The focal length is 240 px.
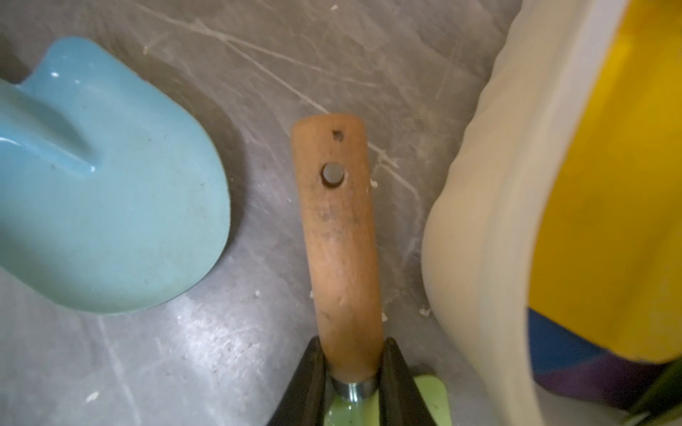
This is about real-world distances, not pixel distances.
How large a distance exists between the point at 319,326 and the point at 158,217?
71 mm

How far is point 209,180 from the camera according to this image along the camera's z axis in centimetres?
8.9

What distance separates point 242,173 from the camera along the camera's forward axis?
97 millimetres

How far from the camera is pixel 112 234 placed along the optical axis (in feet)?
0.29

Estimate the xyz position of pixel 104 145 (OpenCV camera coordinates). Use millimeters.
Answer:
(-90, -24, 89)

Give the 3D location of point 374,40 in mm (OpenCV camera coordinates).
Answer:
(11, -70, 103)

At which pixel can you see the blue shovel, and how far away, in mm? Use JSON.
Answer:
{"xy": [111, 184], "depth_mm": 89}

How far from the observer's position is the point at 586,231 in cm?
6.3

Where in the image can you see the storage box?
(479,220)

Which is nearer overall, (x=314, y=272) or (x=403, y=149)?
(x=314, y=272)

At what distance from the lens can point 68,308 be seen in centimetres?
8.7

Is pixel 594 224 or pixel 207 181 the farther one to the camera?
pixel 207 181

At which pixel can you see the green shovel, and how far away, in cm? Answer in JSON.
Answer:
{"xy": [337, 236], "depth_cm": 6.9}

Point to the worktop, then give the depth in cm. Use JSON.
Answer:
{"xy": [184, 349], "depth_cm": 9.4}

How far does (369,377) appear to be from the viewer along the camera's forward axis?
0.08m

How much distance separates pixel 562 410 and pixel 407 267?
76 mm

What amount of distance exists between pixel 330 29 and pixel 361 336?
11.3cm

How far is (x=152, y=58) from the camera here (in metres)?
0.10

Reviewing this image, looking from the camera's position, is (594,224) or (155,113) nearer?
(594,224)

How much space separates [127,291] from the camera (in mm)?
89

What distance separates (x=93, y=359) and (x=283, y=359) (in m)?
0.07
